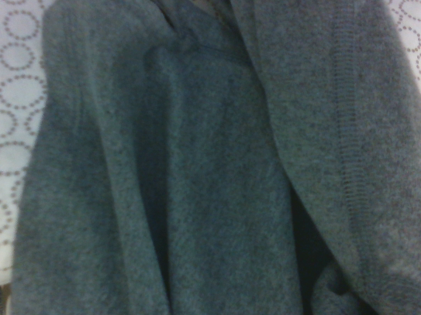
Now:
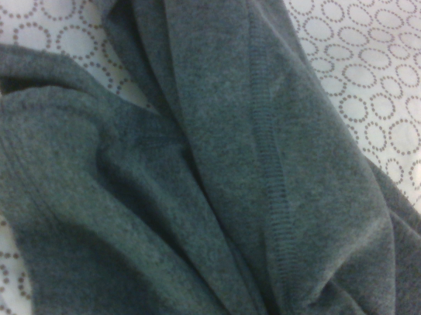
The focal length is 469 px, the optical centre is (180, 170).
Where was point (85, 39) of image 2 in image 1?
out of view
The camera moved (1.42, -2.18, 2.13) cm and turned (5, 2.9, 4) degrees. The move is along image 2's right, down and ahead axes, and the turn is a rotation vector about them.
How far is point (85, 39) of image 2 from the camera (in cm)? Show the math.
Same point in image 1: out of view, so can't triangulate
Estimated depth ≈ 21.3 cm
